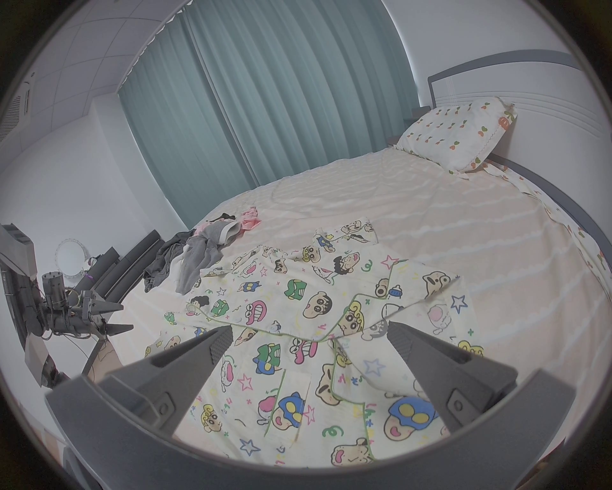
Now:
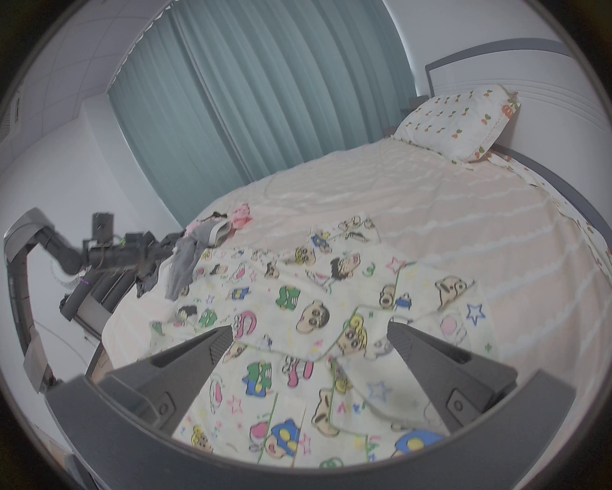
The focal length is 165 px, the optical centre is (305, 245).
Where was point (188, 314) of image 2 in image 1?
[201, 304]
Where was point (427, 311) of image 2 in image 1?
[415, 300]
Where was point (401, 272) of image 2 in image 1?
[394, 267]
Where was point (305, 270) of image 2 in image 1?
[311, 266]
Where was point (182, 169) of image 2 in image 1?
[190, 171]
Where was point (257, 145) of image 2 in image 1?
[264, 151]
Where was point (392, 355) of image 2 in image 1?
[386, 336]
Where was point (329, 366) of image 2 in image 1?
[331, 344]
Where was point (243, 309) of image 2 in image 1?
[254, 300]
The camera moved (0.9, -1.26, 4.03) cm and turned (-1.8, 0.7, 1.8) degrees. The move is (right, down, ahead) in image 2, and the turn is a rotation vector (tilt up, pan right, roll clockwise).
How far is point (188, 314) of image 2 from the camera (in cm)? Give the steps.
Match in image 1: (201, 304)
Lens distortion: too large to triangulate
Estimated depth: about 29.3 cm
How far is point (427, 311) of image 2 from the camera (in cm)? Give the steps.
Match in image 1: (415, 300)
Lens distortion: too large to triangulate
Estimated depth: about 15.2 cm
